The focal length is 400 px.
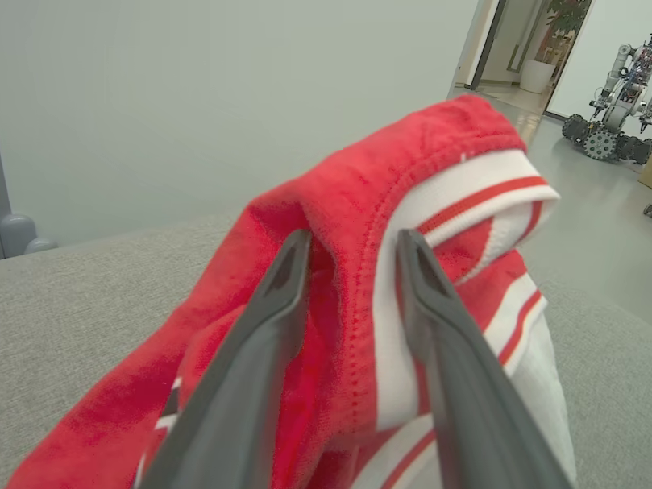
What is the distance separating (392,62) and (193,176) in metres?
0.466

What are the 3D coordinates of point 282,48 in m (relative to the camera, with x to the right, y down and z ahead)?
(-0.075, -0.337, 0.657)

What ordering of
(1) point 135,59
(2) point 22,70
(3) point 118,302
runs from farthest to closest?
(1) point 135,59 → (2) point 22,70 → (3) point 118,302

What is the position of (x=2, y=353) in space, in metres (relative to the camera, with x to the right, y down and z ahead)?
(-0.184, 0.062, 0.228)

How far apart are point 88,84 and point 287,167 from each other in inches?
14.72

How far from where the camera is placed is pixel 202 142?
2.183 feet

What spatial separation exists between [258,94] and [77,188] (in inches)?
12.60

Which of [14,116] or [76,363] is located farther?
[14,116]

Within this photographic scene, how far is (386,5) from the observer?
0.707m

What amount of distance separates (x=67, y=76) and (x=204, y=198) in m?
0.289

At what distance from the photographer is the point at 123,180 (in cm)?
62.1

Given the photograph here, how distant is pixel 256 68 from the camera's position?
2.133 ft

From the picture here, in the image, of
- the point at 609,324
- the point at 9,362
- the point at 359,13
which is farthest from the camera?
the point at 359,13

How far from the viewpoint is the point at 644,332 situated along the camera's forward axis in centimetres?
40.4

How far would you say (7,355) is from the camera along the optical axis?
22.7 centimetres

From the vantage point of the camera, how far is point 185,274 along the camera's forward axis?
321 millimetres

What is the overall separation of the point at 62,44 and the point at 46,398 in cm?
46.1

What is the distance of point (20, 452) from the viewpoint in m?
0.186

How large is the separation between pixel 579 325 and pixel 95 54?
0.658 metres

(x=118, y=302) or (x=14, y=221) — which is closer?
(x=118, y=302)

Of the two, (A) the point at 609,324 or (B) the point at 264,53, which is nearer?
(A) the point at 609,324

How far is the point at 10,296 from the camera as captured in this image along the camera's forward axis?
0.876 feet

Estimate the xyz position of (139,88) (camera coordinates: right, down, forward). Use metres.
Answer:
(-0.269, -0.226, 0.559)
